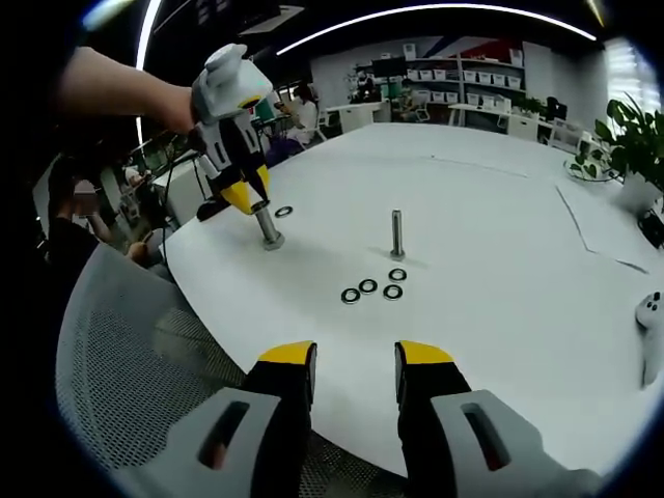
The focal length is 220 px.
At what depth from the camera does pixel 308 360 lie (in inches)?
3.52

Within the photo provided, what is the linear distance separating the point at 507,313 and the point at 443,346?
0.077 m

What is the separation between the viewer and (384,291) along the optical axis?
0.713 feet

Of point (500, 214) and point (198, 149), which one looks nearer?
point (198, 149)

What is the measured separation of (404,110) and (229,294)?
4.703 metres

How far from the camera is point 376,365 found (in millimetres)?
159

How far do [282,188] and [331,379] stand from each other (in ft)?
1.463

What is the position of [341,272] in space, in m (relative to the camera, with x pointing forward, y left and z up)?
(0.249, 0.005, -0.028)

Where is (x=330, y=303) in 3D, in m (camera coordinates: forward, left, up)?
(0.217, 0.016, -0.057)

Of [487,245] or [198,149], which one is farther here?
[487,245]

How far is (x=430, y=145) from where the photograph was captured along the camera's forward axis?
0.602m

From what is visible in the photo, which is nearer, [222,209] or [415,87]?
[222,209]

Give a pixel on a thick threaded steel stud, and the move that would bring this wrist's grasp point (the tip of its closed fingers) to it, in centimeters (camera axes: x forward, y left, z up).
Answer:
[269, 223], offset (16.4, 11.8, 8.9)

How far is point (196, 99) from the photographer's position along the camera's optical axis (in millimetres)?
152

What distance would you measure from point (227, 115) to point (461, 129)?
99.7 cm

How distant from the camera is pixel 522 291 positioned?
175 millimetres

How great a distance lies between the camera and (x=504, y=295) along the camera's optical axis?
0.587 ft

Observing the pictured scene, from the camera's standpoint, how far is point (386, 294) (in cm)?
21.4
